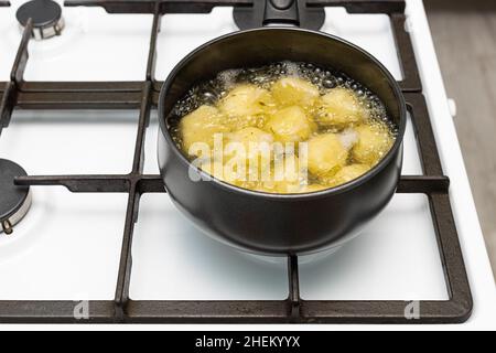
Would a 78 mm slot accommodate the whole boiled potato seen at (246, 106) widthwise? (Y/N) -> Y
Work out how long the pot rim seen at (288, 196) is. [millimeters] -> 179 mm
